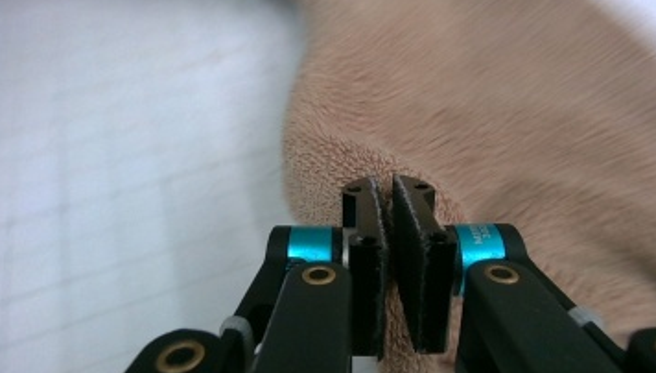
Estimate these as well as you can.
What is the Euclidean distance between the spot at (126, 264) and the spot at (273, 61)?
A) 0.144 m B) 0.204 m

A)

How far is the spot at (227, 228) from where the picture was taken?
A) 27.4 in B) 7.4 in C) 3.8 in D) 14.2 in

B)

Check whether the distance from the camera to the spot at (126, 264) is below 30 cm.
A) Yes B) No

A)

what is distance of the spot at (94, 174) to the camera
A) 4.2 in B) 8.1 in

B)

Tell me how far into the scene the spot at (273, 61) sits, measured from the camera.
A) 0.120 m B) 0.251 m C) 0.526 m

B)

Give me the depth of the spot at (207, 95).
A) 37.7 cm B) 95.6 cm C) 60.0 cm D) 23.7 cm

D)

